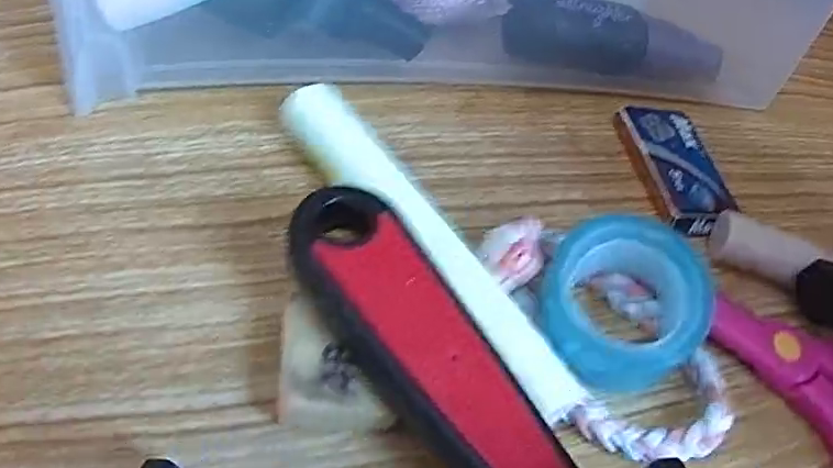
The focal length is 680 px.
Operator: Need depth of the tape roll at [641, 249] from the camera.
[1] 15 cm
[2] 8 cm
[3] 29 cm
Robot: 1
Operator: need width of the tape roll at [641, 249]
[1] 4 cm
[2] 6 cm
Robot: 1
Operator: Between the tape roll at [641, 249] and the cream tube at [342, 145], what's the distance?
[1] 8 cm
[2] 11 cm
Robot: 1
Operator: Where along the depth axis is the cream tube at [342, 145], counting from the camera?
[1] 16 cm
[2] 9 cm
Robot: 1
